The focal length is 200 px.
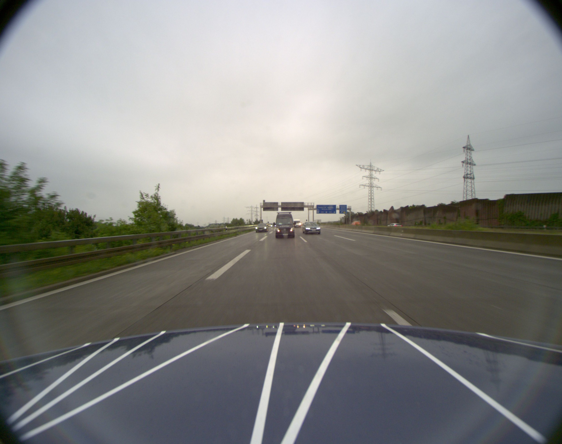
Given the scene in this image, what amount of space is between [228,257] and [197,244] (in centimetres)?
565

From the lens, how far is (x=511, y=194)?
27729 millimetres

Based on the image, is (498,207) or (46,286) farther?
(498,207)

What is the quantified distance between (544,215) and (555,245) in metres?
26.9

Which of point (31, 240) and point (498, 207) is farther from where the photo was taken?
point (498, 207)

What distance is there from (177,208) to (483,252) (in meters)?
24.9

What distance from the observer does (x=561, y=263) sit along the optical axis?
6.86m

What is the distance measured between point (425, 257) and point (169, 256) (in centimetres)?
1229

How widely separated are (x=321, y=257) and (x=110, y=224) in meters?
17.8

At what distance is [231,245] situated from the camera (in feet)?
50.4

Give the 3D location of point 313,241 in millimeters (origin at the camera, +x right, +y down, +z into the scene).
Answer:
(2535, 1429, 16125)

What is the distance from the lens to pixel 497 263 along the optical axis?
719 cm

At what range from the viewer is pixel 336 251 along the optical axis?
1079 centimetres

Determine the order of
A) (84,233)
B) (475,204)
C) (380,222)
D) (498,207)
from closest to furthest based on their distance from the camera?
(498,207) < (475,204) < (84,233) < (380,222)

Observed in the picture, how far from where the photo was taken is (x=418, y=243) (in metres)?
13.4

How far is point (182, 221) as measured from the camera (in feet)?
68.5

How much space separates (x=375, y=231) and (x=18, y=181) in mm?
25962

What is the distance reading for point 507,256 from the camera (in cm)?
842

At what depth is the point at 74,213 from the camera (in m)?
41.0

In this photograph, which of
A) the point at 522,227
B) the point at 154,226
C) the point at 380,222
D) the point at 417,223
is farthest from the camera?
the point at 380,222

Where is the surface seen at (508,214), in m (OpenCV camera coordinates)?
(31.72, -1.35, 27.63)

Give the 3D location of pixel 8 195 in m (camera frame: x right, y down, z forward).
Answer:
(-11.03, -1.17, 7.94)

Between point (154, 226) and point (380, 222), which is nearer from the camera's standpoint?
point (154, 226)
